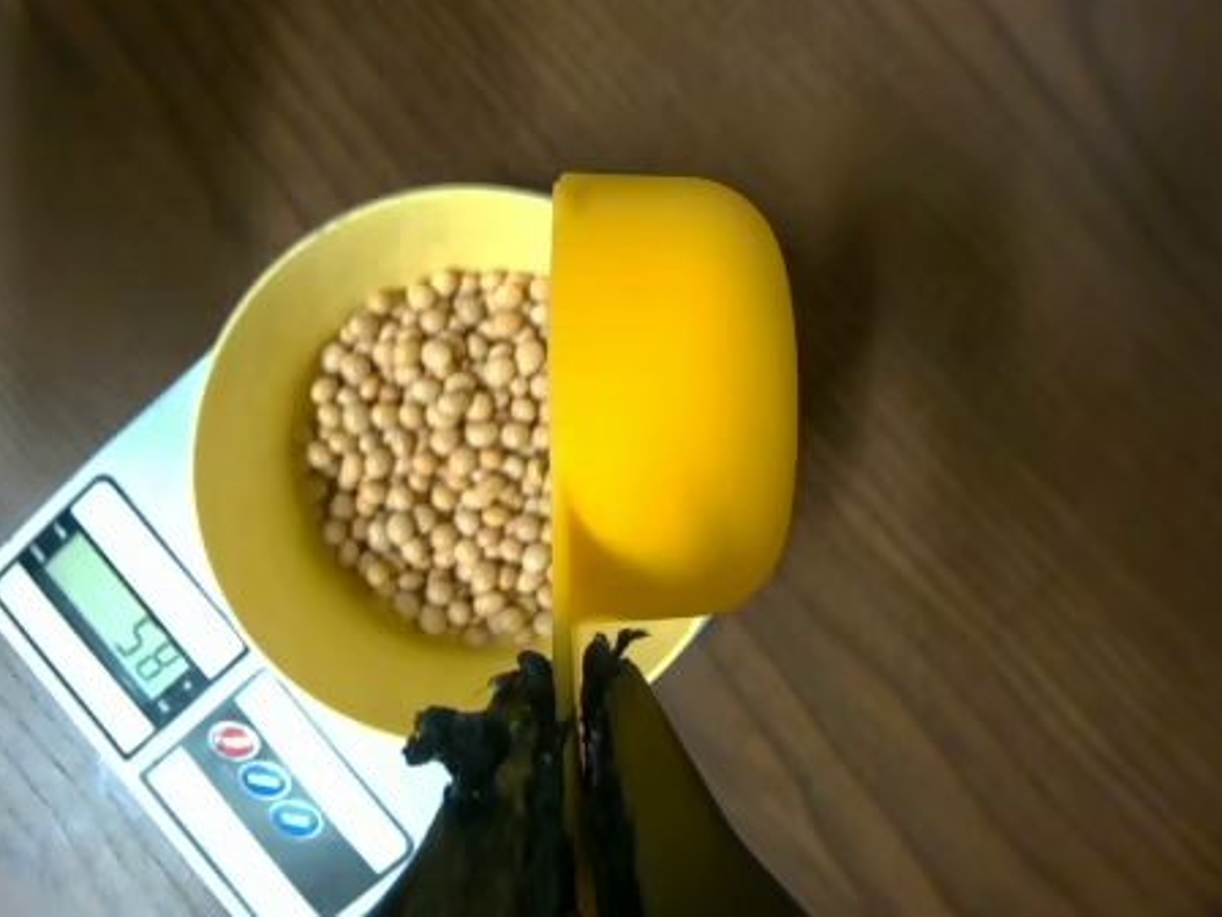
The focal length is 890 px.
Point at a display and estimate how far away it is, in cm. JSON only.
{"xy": [77, 567], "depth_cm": 25.9}
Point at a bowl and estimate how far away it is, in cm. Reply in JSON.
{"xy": [368, 668], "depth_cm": 20.5}
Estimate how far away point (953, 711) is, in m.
0.262
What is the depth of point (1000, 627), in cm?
26.2
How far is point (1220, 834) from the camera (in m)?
0.258
